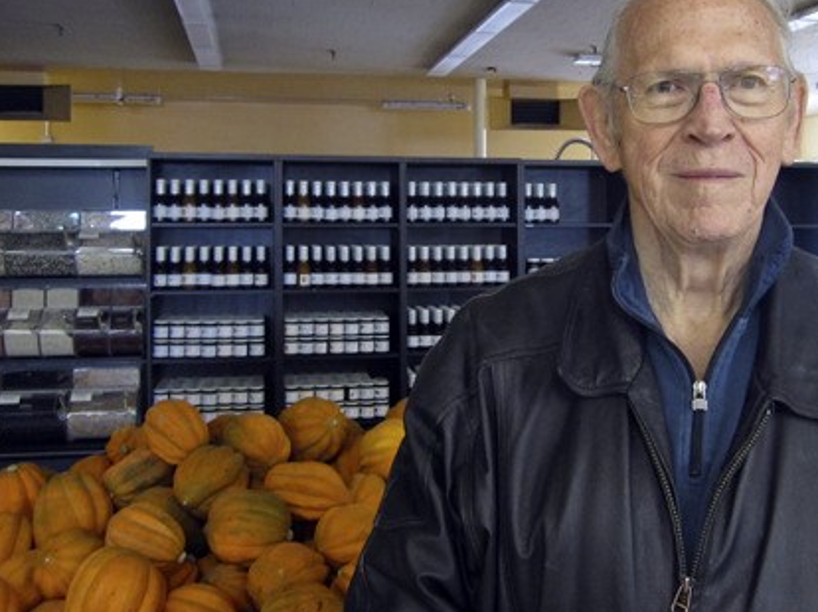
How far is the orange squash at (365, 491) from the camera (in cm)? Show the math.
Edge pixels: (373, 473), (360, 503)
Physical span ≈ 7.9 cm
Span in pixels = √((373 - 360)² + (503 - 473)²) = 33 px
Focal length ≈ 920 px
Depth = focal length × physical span / span in pixels = 920 × 7.9 / 33 = 220.2 cm
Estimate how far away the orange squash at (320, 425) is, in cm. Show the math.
Edge pixels: (282, 426), (352, 426)
Physical span ≈ 19.5 cm
Span in pixels = 352 - 282 = 70 px
Depth = focal length × physical span / span in pixels = 920 × 19.5 / 70 = 256.3 cm
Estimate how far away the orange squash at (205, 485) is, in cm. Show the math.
Edge pixels: (177, 501), (239, 452)
Physical span ≈ 19.0 cm
Span in pixels = √((239 - 177)² + (501 - 452)²) = 79 px
Depth = focal length × physical span / span in pixels = 920 × 19.0 / 79 = 221.3 cm
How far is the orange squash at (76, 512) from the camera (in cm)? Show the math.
Edge pixels: (32, 508), (112, 508)
Physical span ≈ 18.9 cm
Span in pixels = 112 - 32 = 80 px
Depth = focal length × physical span / span in pixels = 920 × 18.9 / 80 = 217.3 cm
